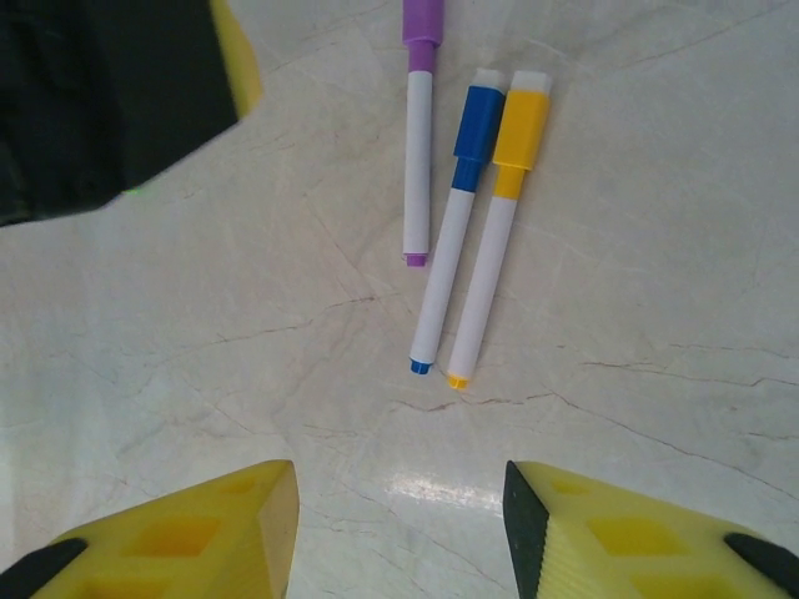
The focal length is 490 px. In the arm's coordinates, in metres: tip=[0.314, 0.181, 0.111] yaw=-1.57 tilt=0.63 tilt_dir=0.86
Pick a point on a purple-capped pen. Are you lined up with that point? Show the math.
Purple-capped pen: at (422, 21)
Where the gripper would land, going straight down: (533, 380)
Gap right in the image ~ -0.035 m
Gap up in the image ~ 0.130 m
Image right, in the arm's axes = (cos(yaw), sin(yaw)) = (cos(-1.57), sin(-1.57)) = (0.001, -1.000)
Image up, in the arm's axes = (-sin(yaw), cos(yaw)) = (1.000, 0.001)
Move = gap right * image right + gap up * image up = -0.035 * (0.001, -1.000) + 0.130 * (1.000, 0.001) = (0.130, 0.035) m
Target = tip + move = (0.314, 0.181) + (0.130, 0.035) = (0.444, 0.216) m
Length of the move = sqrt(0.130**2 + 0.035**2) = 0.135 m
Lined up (within 0.02 m)? 0.135 >= 0.02, so no
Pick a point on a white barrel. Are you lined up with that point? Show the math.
White barrel: at (501, 212)
Where the gripper would land, going straight down: (533, 380)
Gap right in the image ~ -0.008 m
Gap up in the image ~ 0.060 m
Image right, in the arm's axes = (cos(yaw), sin(yaw)) = (cos(-1.57), sin(-1.57)) = (0.001, -1.000)
Image up, in the arm's axes = (-sin(yaw), cos(yaw)) = (1.000, 0.001)
Move = gap right * image right + gap up * image up = -0.008 * (0.001, -1.000) + 0.060 * (1.000, 0.001) = (0.060, 0.008) m
Target = tip + move = (0.314, 0.181) + (0.060, 0.008) = (0.374, 0.189) m
Length of the move = sqrt(0.060**2 + 0.008**2) = 0.061 m
Lined up (within 0.02 m)? 0.061 >= 0.02, so no
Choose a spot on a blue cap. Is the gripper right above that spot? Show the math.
Blue cap: at (483, 106)
Where the gripper would land, going straight down: (533, 380)
Gap right in the image ~ -0.012 m
Gap up in the image ~ 0.096 m
Image right, in the arm's axes = (cos(yaw), sin(yaw)) = (cos(-1.57), sin(-1.57)) = (0.001, -1.000)
Image up, in the arm's axes = (-sin(yaw), cos(yaw)) = (1.000, 0.001)
Move = gap right * image right + gap up * image up = -0.012 * (0.001, -1.000) + 0.096 * (1.000, 0.001) = (0.096, 0.012) m
Target = tip + move = (0.314, 0.181) + (0.096, 0.012) = (0.410, 0.193) m
Length of the move = sqrt(0.096**2 + 0.012**2) = 0.097 m
Lined up (within 0.02 m)? 0.097 >= 0.02, so no
